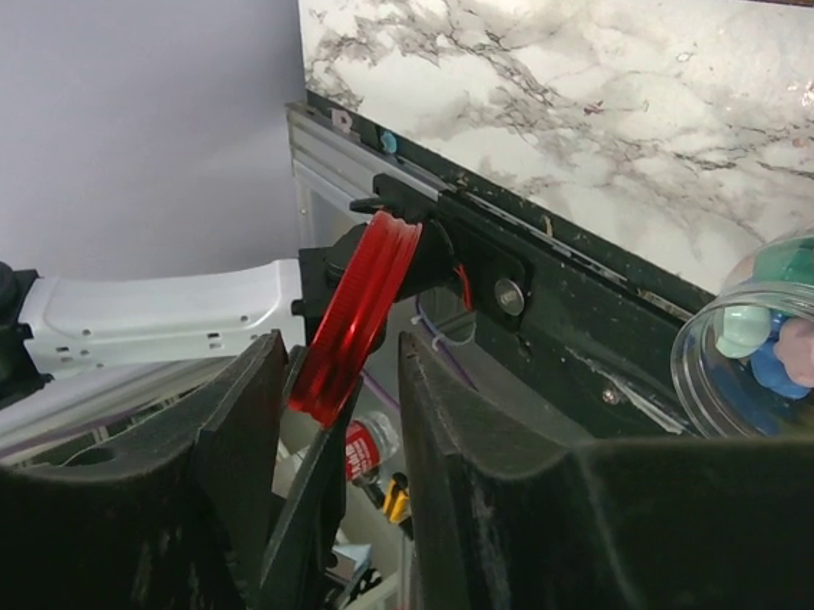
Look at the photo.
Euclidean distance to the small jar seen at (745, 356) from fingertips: 0.156 m
